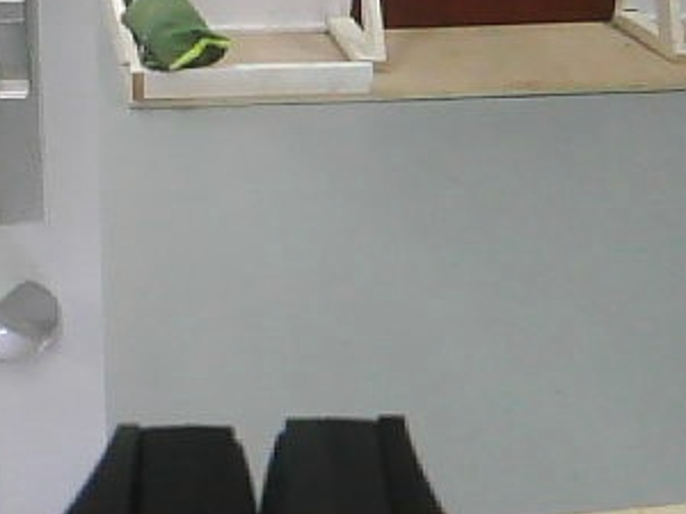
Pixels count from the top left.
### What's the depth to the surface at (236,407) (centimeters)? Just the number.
175.7

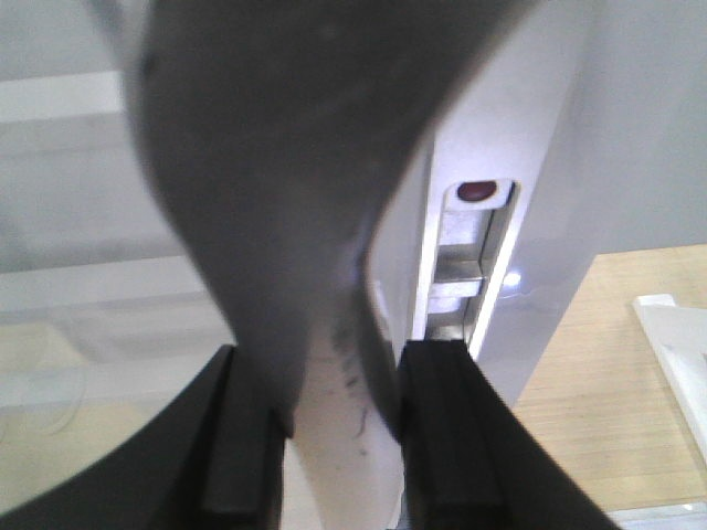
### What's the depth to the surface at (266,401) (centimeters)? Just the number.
9.1

